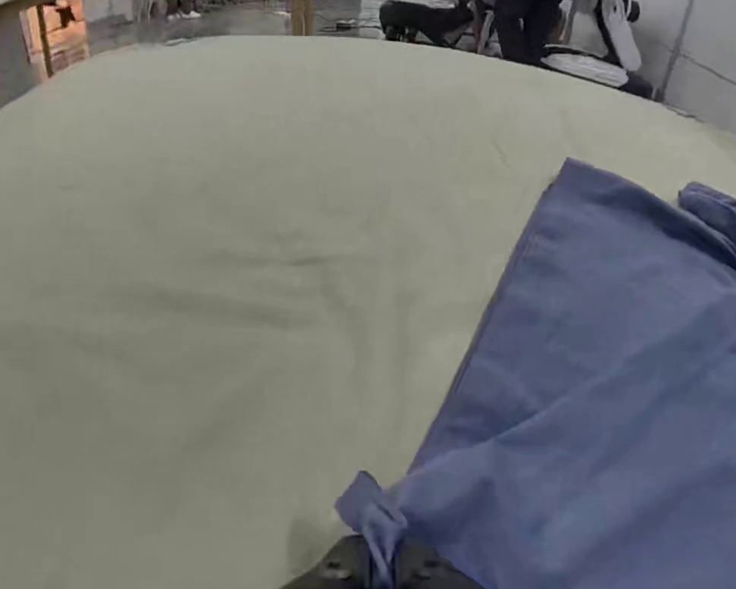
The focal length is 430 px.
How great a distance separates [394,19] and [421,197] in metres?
2.841

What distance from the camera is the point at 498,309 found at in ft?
0.729

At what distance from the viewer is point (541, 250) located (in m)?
0.269

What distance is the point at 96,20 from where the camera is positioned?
15.892ft

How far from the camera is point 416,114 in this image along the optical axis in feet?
1.541

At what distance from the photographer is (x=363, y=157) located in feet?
1.185

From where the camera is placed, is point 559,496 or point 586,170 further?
point 586,170

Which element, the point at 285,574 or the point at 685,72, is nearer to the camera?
the point at 285,574

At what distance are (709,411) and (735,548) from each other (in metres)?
0.077

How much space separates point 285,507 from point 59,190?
1.156 ft

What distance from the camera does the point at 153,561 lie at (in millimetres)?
117

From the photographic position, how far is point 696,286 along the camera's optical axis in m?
0.251

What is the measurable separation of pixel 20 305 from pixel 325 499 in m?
0.220

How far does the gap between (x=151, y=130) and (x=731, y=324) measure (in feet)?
1.811

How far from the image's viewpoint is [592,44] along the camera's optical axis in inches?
92.22

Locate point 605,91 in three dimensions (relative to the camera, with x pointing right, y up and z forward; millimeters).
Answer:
(532, 482, 829)

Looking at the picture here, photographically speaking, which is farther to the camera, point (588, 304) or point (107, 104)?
point (107, 104)

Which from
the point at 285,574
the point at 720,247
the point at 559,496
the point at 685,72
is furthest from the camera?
the point at 685,72

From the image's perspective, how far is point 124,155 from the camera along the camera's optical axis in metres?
0.368

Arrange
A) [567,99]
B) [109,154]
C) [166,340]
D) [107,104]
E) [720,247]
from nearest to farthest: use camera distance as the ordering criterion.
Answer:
[166,340]
[720,247]
[109,154]
[107,104]
[567,99]

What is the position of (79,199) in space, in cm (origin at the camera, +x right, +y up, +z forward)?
(-23.7, 8.6, 30.4)

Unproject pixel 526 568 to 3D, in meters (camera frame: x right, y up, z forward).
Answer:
(0.057, -0.096, 0.125)

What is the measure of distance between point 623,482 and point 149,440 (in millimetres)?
201
